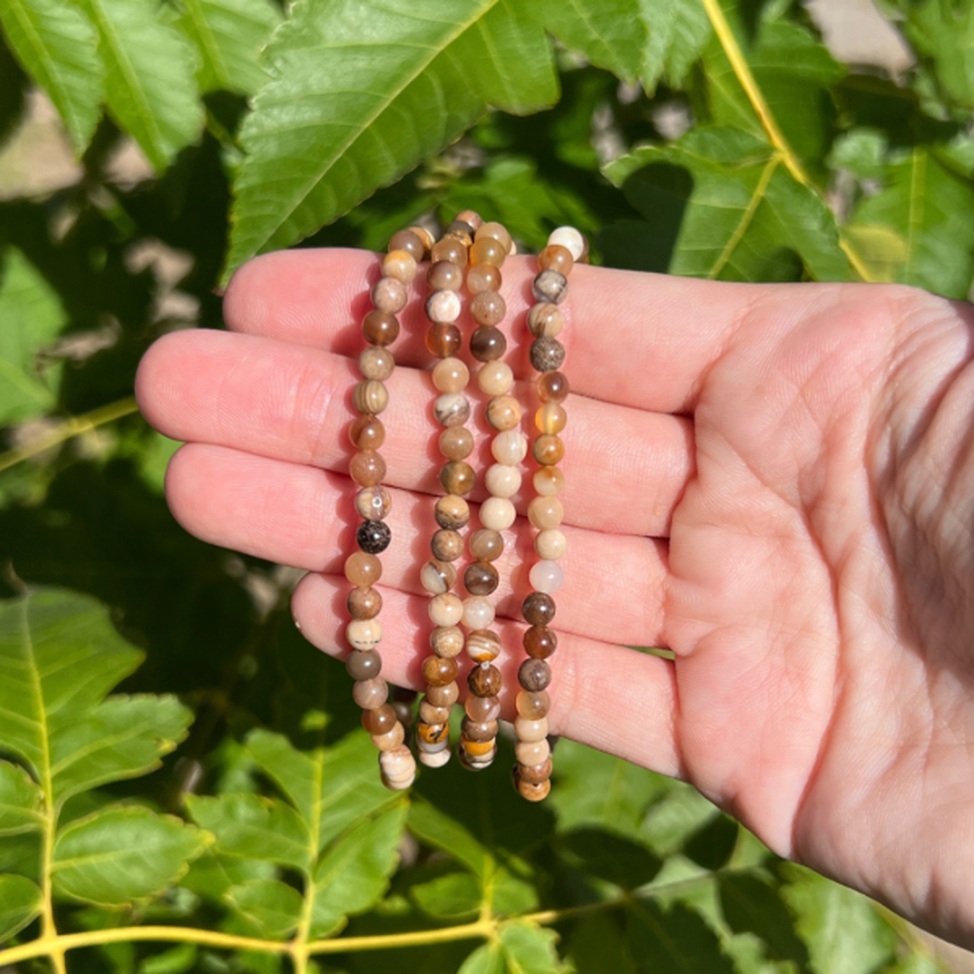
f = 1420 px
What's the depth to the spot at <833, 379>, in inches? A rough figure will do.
Its depth is about 8 in.
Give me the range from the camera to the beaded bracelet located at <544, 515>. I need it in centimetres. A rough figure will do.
21 cm from the camera.
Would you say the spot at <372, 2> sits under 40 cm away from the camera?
Yep
